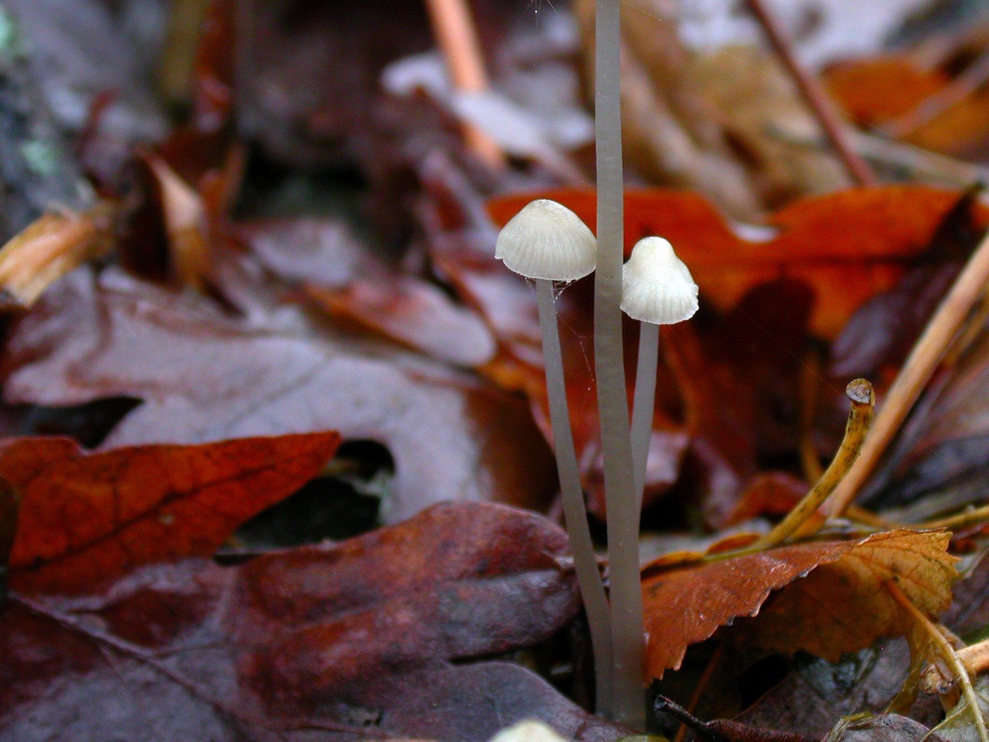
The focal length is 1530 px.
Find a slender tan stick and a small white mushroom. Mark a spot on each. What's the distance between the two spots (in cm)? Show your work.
Slender tan stick: pixel (834, 470), depth ≈ 15.1 cm
Small white mushroom: pixel (547, 262), depth ≈ 14.4 cm
Difference across the image ≈ 3.5 cm
Depth difference = 15.1 − 14.4 = 0.7 cm
Total distance = √(difference across the image² + depth difference²) = √(3.5² + 0.7²) = 3.6 cm
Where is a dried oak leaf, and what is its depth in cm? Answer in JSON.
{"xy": [270, 389], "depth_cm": 19.1}
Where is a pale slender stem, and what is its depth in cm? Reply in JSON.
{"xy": [616, 385], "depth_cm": 14.9}
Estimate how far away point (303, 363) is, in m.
0.195
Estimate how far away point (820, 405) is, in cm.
20.3
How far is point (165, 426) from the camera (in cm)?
18.1
